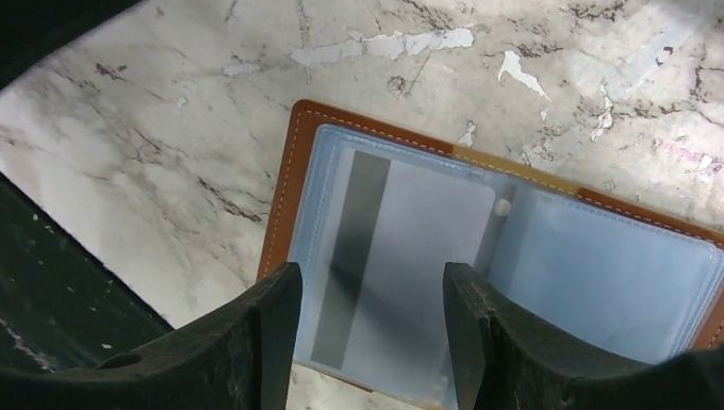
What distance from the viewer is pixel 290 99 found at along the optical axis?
6.73 inches

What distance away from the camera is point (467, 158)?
157mm

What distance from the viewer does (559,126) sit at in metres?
0.15

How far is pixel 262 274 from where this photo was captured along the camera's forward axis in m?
0.19

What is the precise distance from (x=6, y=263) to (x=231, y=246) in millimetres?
124

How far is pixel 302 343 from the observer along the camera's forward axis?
189 mm

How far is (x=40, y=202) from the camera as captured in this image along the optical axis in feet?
0.71

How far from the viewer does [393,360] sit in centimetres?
18.0

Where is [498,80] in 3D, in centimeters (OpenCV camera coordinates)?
(4.5, -4.1, 14.9)

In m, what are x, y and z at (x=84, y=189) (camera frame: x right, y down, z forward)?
(-0.120, -0.007, 0.207)

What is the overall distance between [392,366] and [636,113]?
0.13 meters

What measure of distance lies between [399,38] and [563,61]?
5.3 centimetres

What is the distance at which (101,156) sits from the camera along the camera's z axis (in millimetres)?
201

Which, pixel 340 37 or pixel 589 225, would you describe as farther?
pixel 340 37

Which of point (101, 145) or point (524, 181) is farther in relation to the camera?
point (101, 145)

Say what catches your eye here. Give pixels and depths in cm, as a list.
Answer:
- pale credit card [408,253]: 16.8 cm

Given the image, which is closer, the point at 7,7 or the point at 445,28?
the point at 7,7

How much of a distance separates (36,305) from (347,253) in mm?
165
